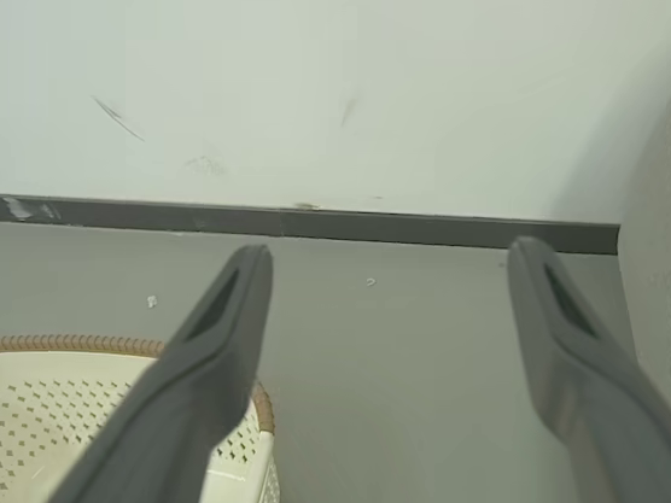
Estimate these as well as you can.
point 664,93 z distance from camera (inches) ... 19
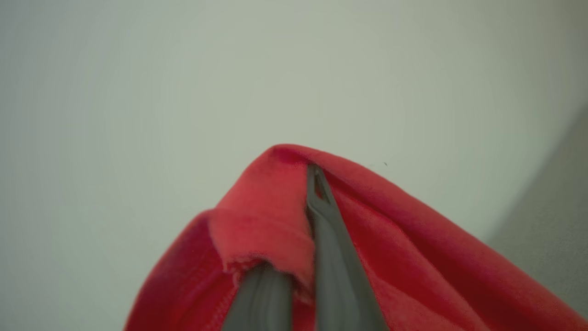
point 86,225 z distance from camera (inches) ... 10
